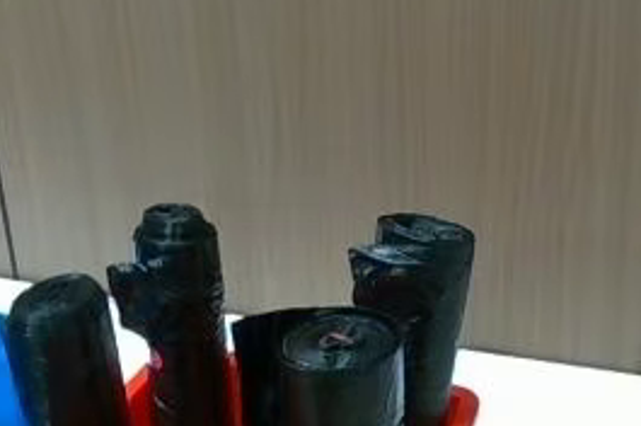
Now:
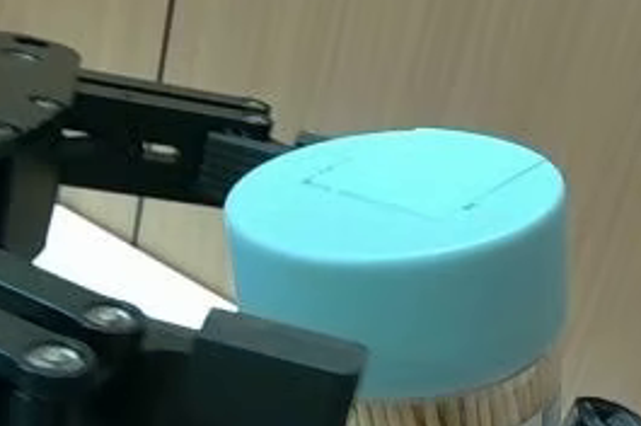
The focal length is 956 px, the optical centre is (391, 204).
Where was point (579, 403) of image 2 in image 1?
[383, 220]
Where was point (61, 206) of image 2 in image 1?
out of view
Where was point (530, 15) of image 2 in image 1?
out of view
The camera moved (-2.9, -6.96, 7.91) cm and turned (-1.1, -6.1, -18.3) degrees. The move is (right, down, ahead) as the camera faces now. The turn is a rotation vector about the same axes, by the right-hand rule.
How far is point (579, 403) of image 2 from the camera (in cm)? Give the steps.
Match in image 1: (383, 220)
Lens distortion: small
Corrected for the turn = (383, 220) rotated by (1.1, 6.1, 18.3) degrees = (482, 215)
Shift in y = 215 - 403 = -188 px
Pixels from centre = 215 - 204 = 11 px
Depth = (focal length * move down - pixels from centre * move ahead) / shift = (956 * (-6.96) - 11 * 7.91) / (-188) = (-6653.76 - 87.01) / (-188) = -6740.77 / (-188) = 35.9 cm
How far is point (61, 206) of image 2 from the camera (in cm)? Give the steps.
Match in image 1: out of view, so can't triangulate
Depth by eye: about 73.7 cm
